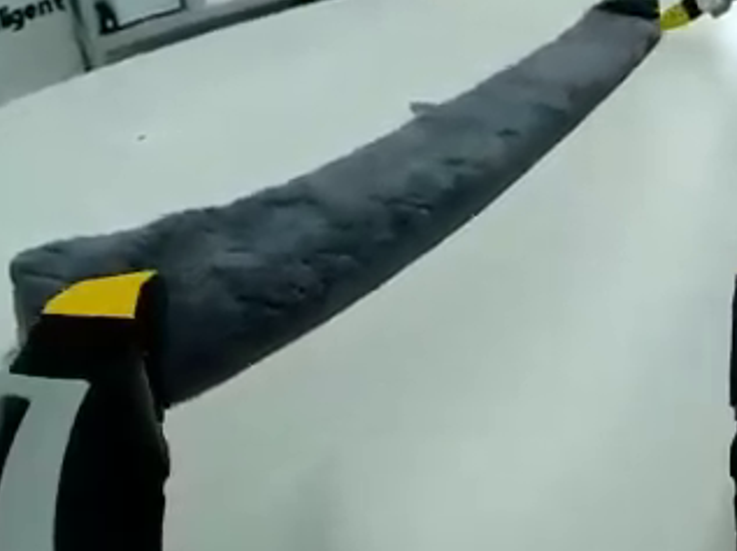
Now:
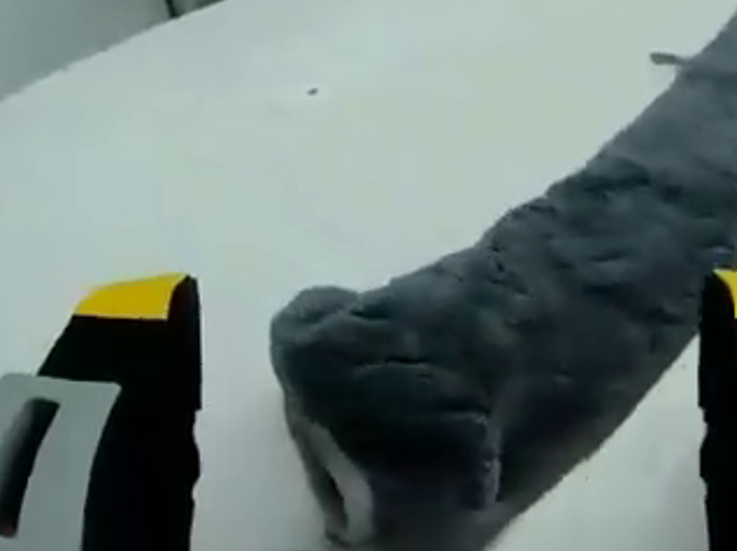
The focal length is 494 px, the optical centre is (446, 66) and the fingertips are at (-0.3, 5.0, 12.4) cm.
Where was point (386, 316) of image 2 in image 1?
[58, 252]
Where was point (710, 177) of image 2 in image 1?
[356, 200]
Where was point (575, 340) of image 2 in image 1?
[190, 304]
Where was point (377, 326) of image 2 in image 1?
[51, 257]
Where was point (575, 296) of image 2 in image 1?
[203, 273]
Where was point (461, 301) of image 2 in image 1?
[109, 254]
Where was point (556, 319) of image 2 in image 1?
[176, 282]
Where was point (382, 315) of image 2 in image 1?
[56, 251]
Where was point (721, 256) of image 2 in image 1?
[345, 262]
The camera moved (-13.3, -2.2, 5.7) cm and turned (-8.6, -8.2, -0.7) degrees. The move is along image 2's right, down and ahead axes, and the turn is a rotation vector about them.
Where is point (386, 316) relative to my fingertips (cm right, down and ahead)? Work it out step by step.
Same point in image 1: (58, 252)
Lens distortion: too large to triangulate
Depth by eye ≈ 14.1 cm
Right of the camera ≈ -1.9 cm
Down from the camera ≈ 7.9 cm
From the fingertips = (right, down, depth) − fingertips = (-1.9, 7.9, 14.1) − (-0.3, 5.0, 12.4) = (-1.6, 2.9, 1.7) cm
Between the fingers? no
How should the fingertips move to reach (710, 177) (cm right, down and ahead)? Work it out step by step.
Same point in image 1: (356, 200)
Lens distortion: too large to triangulate
Depth by eye ≈ 20.9 cm
Right of the camera ≈ 12.7 cm
Down from the camera ≈ 5.4 cm
From the fingertips = (right, down, depth) − fingertips = (12.7, 5.4, 20.9) − (-0.3, 5.0, 12.4) = (13.0, 0.4, 8.5) cm
Between the fingers? no
